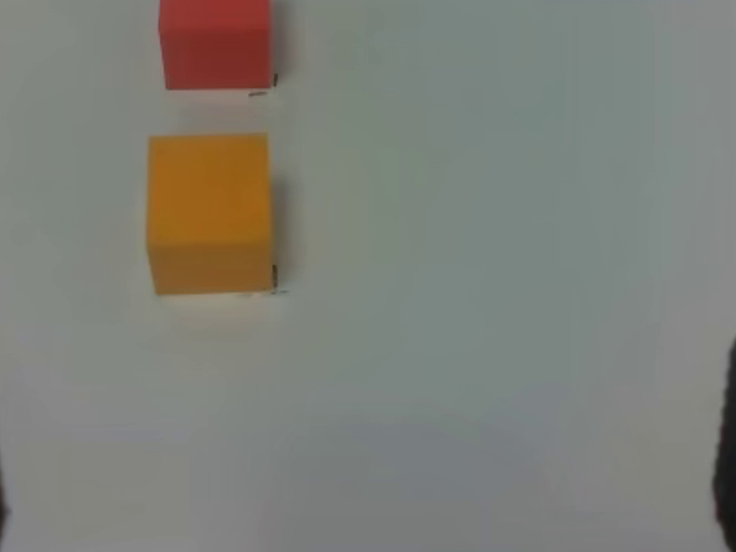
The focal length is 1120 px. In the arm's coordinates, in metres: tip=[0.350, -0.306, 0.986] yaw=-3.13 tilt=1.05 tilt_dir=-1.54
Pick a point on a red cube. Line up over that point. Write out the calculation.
Red cube: at (218, 11)
Going straight down, the gripper lands: below the picture
Error right in the picture ≈ -0.031 m
Error up in the picture ≈ 0.233 m
Picture right, in the arm's axes = (cos(yaw), sin(yaw)) = (cos(-3.13), sin(-3.13)) = (-1.000, -0.012)
Picture up, in the arm's axes = (-sin(yaw), cos(yaw)) = (0.012, -1.000)
Move = error right * picture right + error up * picture up = -0.031 * (-1.000, -0.012) + 0.233 * (0.012, -1.000) = (0.034, -0.233) m
Goal = tip + move = (0.350, -0.306) + (0.034, -0.233) = (0.384, -0.539) m
Distance to move = sqrt(0.034^2 + (-0.233)^2) = 0.235 m
Lined up to begin with (within 0.02 m)? 0.235 >= 0.02, so no
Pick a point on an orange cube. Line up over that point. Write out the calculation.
Orange cube: at (210, 212)
Going straight down, the gripper lands: below the picture
Error right in the picture ≈ -0.031 m
Error up in the picture ≈ 0.148 m
Picture right, in the arm's axes = (cos(yaw), sin(yaw)) = (cos(-3.13), sin(-3.13)) = (-1.000, -0.012)
Picture up, in the arm's axes = (-sin(yaw), cos(yaw)) = (0.012, -1.000)
Move = error right * picture right + error up * picture up = -0.031 * (-1.000, -0.012) + 0.148 * (0.012, -1.000) = (0.033, -0.148) m
Goal = tip + move = (0.350, -0.306) + (0.033, -0.148) = (0.383, -0.454) m
Distance to move = sqrt(0.033^2 + (-0.148)^2) = 0.152 m
Lined up to begin with (within 0.02 m)? 0.152 >= 0.02, so no
